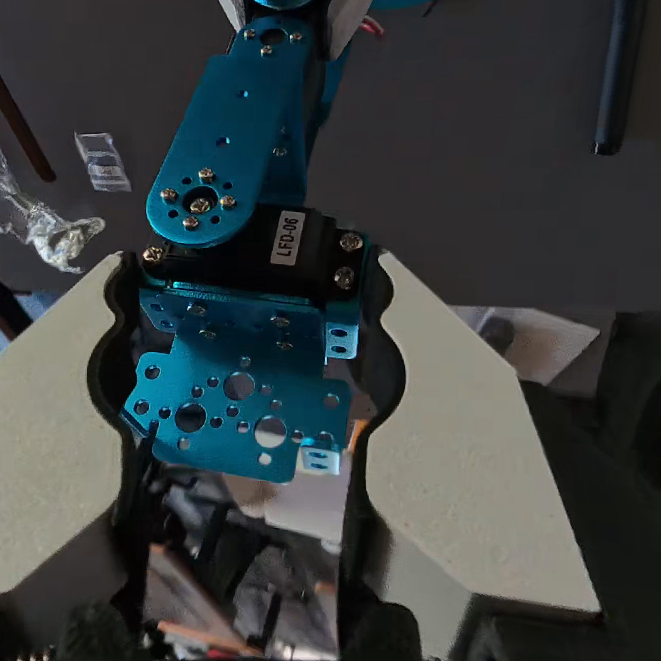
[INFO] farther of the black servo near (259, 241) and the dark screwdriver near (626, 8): The dark screwdriver.
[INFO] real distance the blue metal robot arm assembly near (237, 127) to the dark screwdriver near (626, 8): 0.298 m.
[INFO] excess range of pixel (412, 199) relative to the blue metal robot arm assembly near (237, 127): 0.331 m.
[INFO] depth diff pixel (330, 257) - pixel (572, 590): 0.074 m.
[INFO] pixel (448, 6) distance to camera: 0.358 m.
